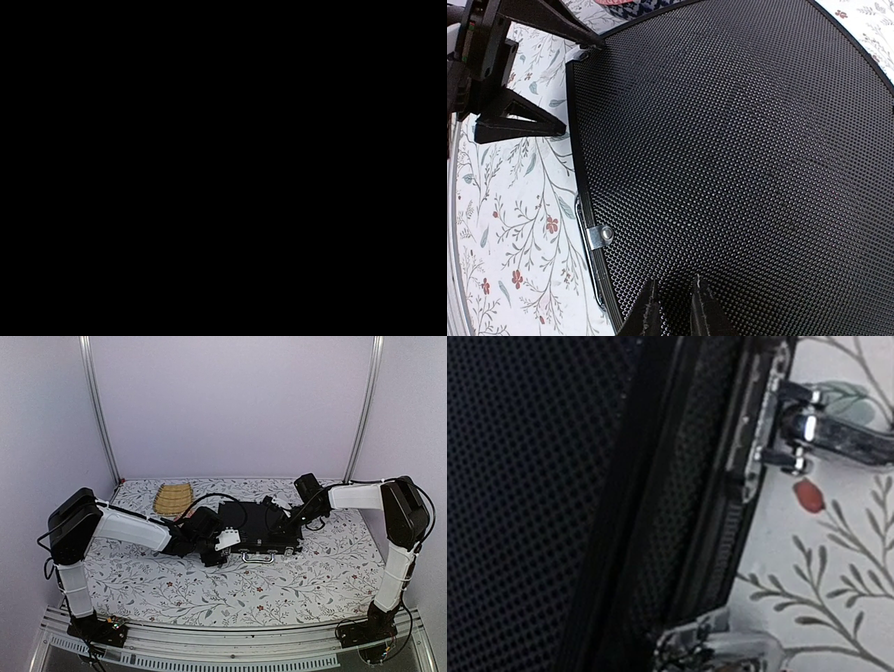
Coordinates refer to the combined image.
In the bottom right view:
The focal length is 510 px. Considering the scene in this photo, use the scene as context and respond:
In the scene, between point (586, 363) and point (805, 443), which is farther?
point (805, 443)

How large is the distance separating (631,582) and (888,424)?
0.078 m

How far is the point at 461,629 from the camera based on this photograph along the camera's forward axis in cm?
8.9

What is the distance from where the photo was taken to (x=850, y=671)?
0.117 metres

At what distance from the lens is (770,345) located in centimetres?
9.1

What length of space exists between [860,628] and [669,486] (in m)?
0.069

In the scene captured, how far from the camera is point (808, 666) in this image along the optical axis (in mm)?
121

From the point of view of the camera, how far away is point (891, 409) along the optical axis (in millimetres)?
116

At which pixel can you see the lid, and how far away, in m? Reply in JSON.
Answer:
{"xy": [472, 424], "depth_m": 0.091}

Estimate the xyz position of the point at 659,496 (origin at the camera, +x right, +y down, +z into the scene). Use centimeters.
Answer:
(-0.2, -0.1, 7.7)

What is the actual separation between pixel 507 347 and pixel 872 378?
0.288 feet

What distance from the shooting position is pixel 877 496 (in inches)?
4.61

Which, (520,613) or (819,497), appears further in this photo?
(819,497)

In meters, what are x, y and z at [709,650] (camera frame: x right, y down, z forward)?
(0.008, 0.029, 0.096)

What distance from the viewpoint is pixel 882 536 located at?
4.56 inches

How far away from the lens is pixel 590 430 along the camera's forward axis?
0.257 feet

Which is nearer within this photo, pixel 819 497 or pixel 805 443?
pixel 805 443
